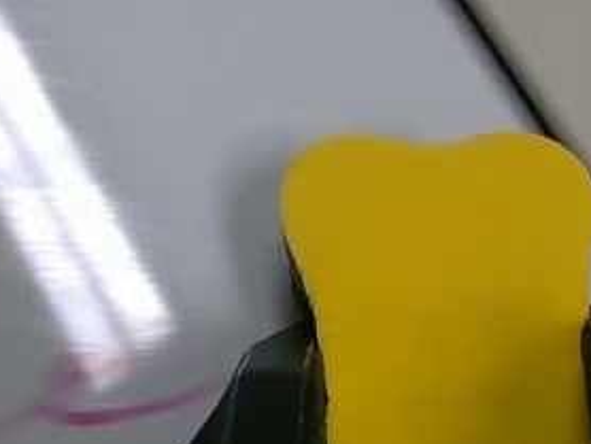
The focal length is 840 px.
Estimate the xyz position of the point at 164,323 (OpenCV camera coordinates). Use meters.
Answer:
(-0.016, 0.013, 0.104)

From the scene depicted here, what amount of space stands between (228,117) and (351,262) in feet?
0.100

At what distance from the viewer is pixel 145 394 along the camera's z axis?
101 millimetres

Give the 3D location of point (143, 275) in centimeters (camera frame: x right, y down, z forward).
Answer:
(-1.9, 0.7, 10.5)

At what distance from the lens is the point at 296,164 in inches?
3.79

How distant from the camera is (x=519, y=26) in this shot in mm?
118

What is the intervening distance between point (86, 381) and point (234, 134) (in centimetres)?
3.6

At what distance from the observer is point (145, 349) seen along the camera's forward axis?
0.103m

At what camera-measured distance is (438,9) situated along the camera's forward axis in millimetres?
117

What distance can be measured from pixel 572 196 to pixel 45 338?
0.064 m

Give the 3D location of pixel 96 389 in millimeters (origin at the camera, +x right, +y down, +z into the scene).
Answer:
(-23, 20, 100)

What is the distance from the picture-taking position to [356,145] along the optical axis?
0.319 ft

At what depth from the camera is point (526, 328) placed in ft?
0.289

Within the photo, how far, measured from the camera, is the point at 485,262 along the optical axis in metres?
0.092

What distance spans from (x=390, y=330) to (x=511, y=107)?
4.2 centimetres

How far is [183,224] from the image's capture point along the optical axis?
0.353 feet

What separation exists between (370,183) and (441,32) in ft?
0.104

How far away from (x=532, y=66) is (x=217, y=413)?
6.9 cm
